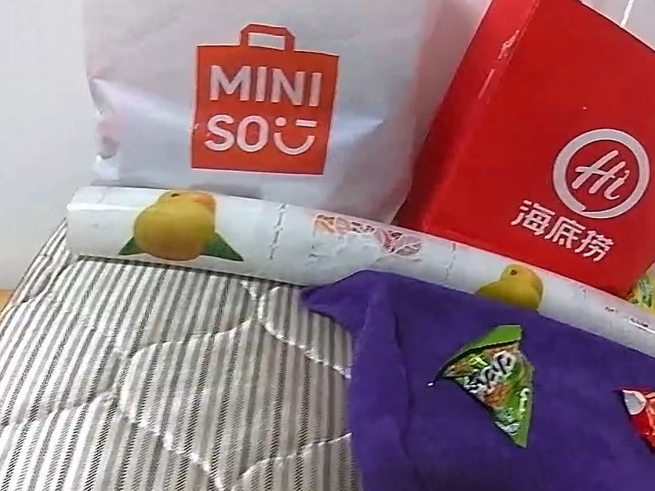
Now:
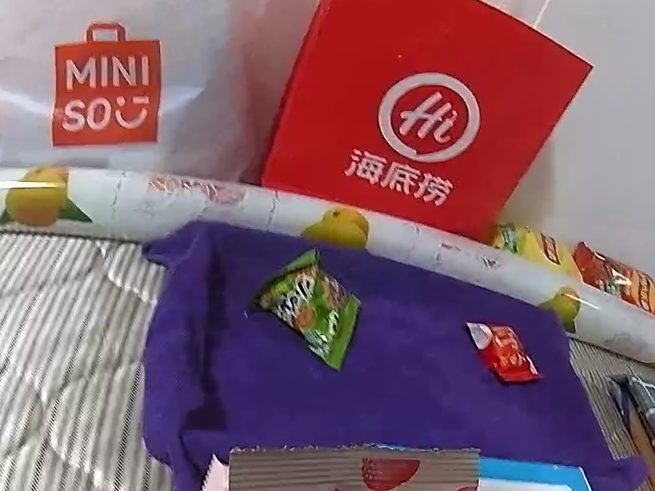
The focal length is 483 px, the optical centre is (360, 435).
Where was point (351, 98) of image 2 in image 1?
[529, 146]
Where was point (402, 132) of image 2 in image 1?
[574, 186]
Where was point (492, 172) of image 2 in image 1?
[649, 233]
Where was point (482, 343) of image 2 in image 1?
[635, 410]
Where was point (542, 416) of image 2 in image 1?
out of view
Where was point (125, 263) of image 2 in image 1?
[283, 312]
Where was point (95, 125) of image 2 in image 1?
[247, 146]
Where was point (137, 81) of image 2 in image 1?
[304, 100]
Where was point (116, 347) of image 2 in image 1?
[297, 419]
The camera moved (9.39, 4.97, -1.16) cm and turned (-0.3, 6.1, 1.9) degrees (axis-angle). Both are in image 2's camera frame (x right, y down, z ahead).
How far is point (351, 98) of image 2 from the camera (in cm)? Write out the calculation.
Match in image 1: (529, 146)
Lens distortion: too large to triangulate
Depth by eye ≈ 31.6 cm
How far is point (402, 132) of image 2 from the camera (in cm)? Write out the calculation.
Match in image 1: (574, 186)
Lens distortion: too large to triangulate
Depth by eye ≈ 34.5 cm
